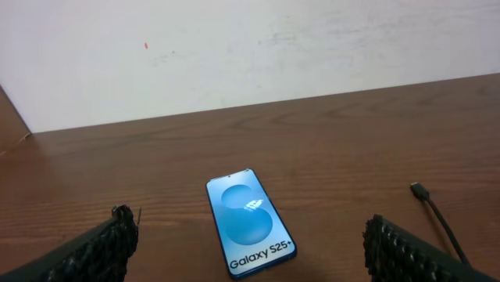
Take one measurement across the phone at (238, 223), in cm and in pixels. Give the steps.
Actual size: about 7.2 cm
Edges: (218, 232), (275, 209)
Size in pixels = sqrt((275 - 218)^2 + (232 - 209)^2) = 61 px
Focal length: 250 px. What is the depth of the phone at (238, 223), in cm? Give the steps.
Distance from the camera = focal length * actual size / size in pixels = 250 * 7.2 / 61 = 29.5 cm
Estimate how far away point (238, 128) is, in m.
0.521
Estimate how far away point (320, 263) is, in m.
0.254
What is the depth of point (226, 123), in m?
0.545
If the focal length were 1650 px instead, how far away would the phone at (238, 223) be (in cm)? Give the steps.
Distance from the camera = focal length * actual size / size in pixels = 1650 * 7.2 / 61 = 194.8 cm
